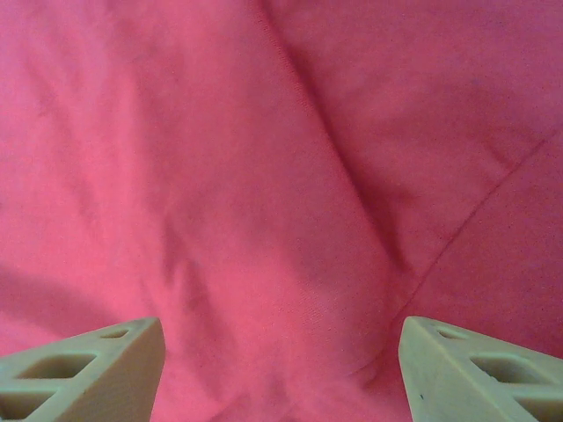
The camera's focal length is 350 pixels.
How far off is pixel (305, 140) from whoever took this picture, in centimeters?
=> Around 11.9 centimeters.
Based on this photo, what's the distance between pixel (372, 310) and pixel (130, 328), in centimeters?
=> Around 7.5 centimeters.
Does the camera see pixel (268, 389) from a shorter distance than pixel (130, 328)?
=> No.
